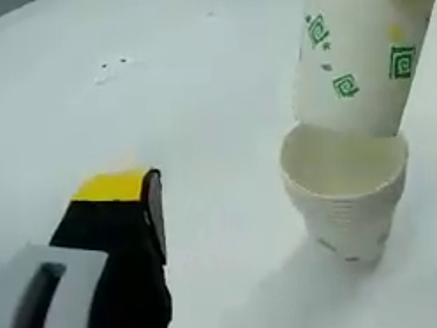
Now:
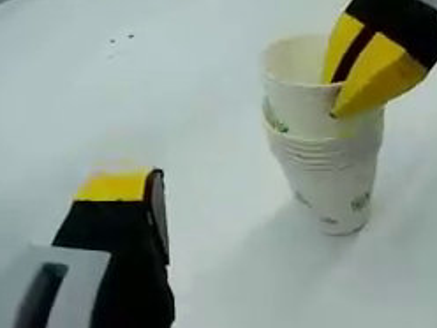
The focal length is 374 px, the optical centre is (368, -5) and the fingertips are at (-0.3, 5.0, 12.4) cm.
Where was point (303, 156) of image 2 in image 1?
[321, 199]
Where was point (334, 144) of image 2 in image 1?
[359, 188]
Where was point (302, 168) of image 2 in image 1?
[324, 212]
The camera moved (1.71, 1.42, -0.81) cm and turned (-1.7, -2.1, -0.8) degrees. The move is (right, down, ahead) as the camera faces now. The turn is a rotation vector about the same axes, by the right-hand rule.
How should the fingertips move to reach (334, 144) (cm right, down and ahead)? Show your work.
Same point in image 1: (359, 188)
Lens distortion: noticeable, but triangulation still works here
With the camera's turn undone = (359, 188) rotated by (1.7, 2.1, 0.8) degrees = (370, 174)
Parallax in x = 370 − 334 = 36 px
Pixels from centre = 370 − 368 = 2 px
Depth = (focal length × move right − pixels from centre × move ahead) ÷ parallax = (374 × 1.71 − 2 × (-0.81)) ÷ 36 = (639.54 − (-1.62)) ÷ 36 = 641.16 ÷ 36 = 17.8 cm
Right of the camera ≈ -1.7 cm
Down from the camera ≈ 7.6 cm
Offset = (right, down, depth) − fingertips = (-1.7, 7.6, 17.8) − (-0.3, 5.0, 12.4) = (-1.4, 2.6, 5.4) cm
Would the fingertips close on that exact spot? no
